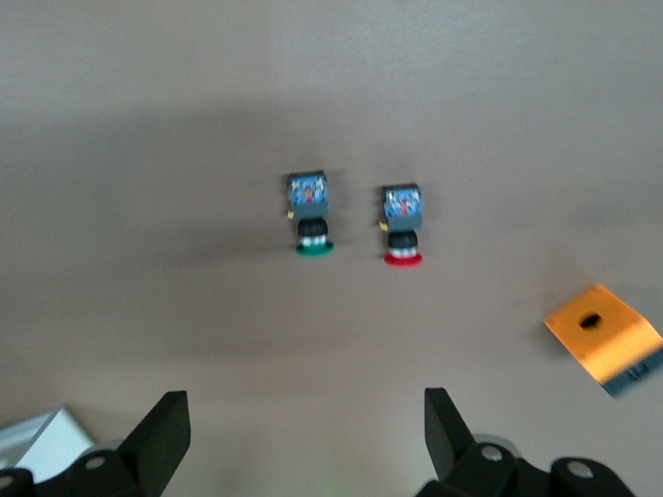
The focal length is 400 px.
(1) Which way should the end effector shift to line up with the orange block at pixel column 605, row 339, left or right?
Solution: Right.
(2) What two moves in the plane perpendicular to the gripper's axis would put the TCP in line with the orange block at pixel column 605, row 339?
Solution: Move the gripper 27.7 cm to the right and 5.2 cm down.
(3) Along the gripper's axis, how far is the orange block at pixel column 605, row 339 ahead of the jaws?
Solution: Looks like 21.5 cm.
